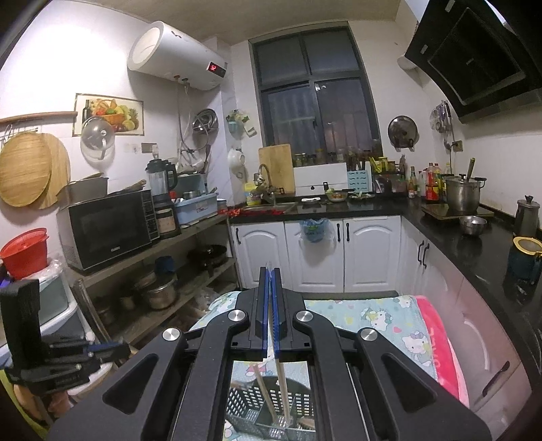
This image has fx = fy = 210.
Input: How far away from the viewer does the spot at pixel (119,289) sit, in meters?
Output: 0.942 meters
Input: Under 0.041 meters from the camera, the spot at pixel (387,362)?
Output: No
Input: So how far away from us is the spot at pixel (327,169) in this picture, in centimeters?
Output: 180.1 centimeters
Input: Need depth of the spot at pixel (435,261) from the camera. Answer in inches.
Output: 26.0 inches
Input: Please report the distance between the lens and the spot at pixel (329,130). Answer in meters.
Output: 1.812 meters
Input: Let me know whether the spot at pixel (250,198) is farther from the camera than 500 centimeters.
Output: No
